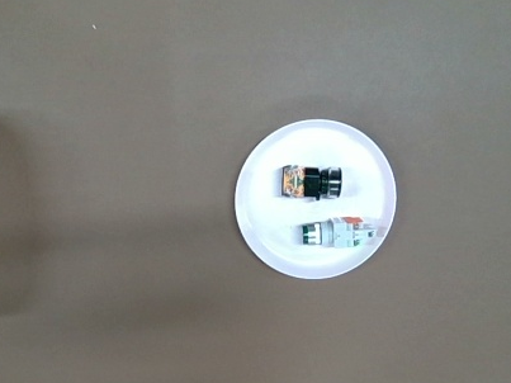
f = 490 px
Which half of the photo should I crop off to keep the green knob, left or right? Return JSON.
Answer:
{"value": "left"}
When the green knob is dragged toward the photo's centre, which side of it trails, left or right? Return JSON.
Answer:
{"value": "right"}
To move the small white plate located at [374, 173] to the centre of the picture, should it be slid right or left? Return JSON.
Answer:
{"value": "left"}
